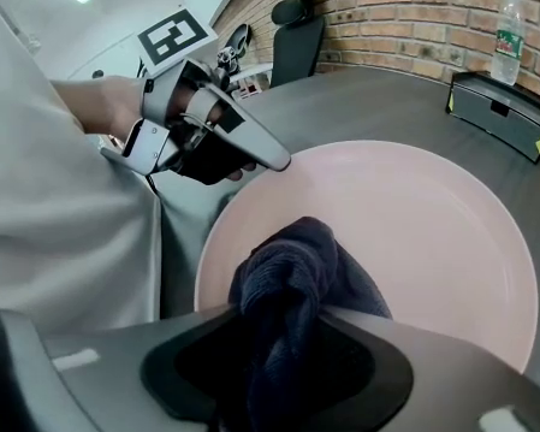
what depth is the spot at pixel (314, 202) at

Looking through the camera, the spot at pixel (314, 202) is about 0.174m away.

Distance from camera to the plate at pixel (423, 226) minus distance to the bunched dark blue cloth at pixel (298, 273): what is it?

The distance from the camera to the plate at pixel (423, 226) exceeds that to the bunched dark blue cloth at pixel (298, 273) by 0.042m.

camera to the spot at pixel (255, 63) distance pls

The spot at pixel (255, 63) appears at a camera distance of 1.407m.

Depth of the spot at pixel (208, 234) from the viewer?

The z-distance from the camera to the spot at pixel (208, 234) is 0.197m.

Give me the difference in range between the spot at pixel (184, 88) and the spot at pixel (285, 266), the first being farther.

With the spot at pixel (285, 266) set to zero depth, the spot at pixel (184, 88) sits at 0.034m.

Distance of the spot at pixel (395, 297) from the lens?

The distance between the lens and the spot at pixel (395, 297) is 0.105m.

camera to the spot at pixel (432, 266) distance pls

From the viewpoint of this photo, the spot at pixel (432, 266) is 0.108m away.

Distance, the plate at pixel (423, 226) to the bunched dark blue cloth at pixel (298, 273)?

Measured in 3D, the distance from the plate at pixel (423, 226) to the bunched dark blue cloth at pixel (298, 273) is 0.129m.

